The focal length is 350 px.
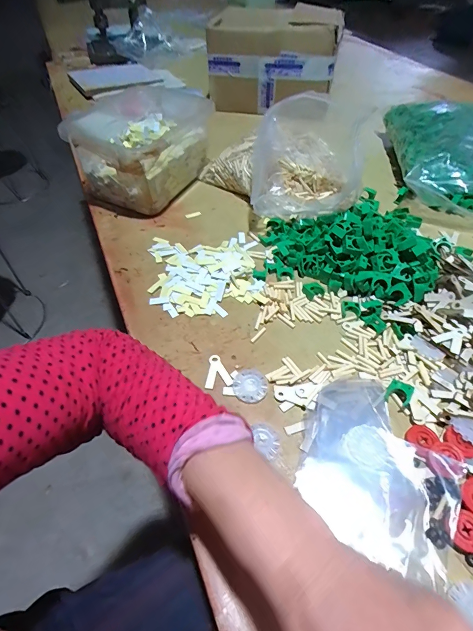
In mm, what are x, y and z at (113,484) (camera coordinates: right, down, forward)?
(-343, 471, 970)

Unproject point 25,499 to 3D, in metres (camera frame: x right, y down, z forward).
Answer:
(-0.562, 0.489, 0.926)

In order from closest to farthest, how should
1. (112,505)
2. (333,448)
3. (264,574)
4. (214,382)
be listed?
(264,574) → (333,448) → (214,382) → (112,505)

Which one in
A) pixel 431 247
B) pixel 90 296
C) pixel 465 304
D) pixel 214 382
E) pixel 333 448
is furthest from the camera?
pixel 90 296

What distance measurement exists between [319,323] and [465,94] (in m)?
0.94

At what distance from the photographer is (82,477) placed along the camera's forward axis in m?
0.97

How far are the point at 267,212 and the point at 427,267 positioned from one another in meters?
0.25

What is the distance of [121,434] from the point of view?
0.27 meters

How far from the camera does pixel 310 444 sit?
0.36m

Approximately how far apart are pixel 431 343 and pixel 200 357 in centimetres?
28.4

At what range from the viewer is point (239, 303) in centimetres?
48.2

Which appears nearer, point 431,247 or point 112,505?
point 431,247

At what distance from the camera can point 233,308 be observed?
47.6 centimetres

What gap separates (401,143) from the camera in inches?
26.61

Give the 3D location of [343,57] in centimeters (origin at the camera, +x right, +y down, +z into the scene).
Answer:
(35.9, -86.0, 116.1)

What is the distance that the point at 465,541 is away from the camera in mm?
296

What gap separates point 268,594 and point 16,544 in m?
0.99

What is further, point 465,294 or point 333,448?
point 465,294

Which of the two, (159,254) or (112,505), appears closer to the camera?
(159,254)

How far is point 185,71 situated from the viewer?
118.3 centimetres

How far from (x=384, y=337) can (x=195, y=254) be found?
11.53 inches

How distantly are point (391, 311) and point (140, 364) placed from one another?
34.3 cm

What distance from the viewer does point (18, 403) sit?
21.6cm
